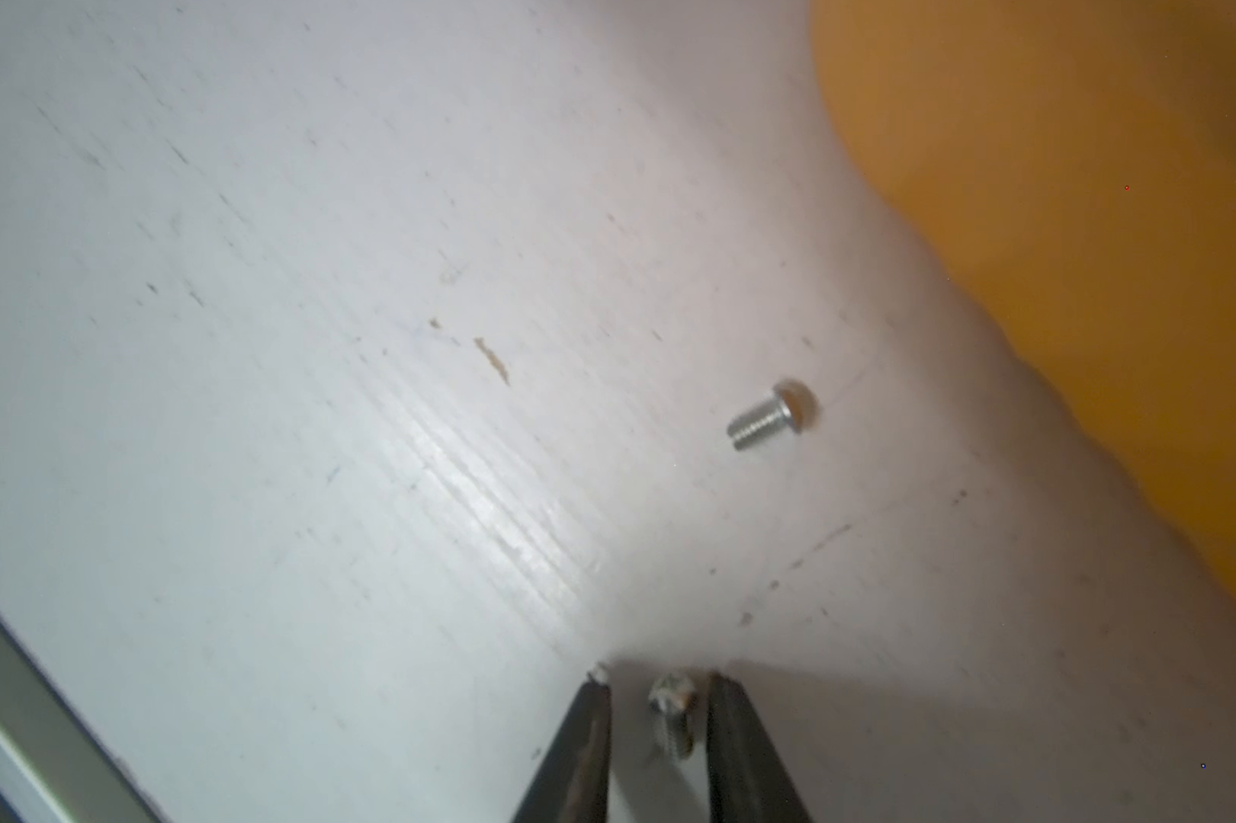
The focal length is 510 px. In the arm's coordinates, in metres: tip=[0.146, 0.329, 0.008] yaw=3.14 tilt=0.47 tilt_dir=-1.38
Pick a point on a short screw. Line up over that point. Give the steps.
Short screw: pixel (669, 700)
Going straight down, the gripper lands at: (650, 707)
Error right in the image ≈ 0.004 m
Error up in the image ≈ 0.001 m
Image right, in the arm's axes = (cos(yaw), sin(yaw)) = (cos(3.14), sin(3.14)) = (-1.000, 0.002)
Image up, in the arm's axes = (-sin(yaw), cos(yaw)) = (-0.002, -1.000)
Move = error right · image right + error up · image up = 0.004 · (-1.000, 0.002) + 0.001 · (-0.002, -1.000) = (-0.004, -0.001) m
Target = tip + move = (0.146, 0.329) + (-0.004, -0.001) = (0.142, 0.328) m
Length of the move = √((-0.004)² + (-0.001)²) = 0.004 m
Lined up to begin with (within 0.02 m)? 0.004 < 0.02, so yes
